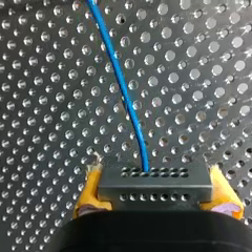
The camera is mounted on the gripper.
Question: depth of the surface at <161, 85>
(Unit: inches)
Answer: Depth: 12 in.

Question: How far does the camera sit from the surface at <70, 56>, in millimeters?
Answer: Somewhere near 322 mm.

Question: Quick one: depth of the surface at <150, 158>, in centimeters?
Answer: The surface at <150, 158> sits about 32 cm away.

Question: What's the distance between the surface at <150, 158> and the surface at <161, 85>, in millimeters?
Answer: I'd say 75 mm.

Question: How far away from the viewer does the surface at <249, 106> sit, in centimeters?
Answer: About 28 cm.

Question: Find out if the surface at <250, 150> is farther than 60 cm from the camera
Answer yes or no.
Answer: no

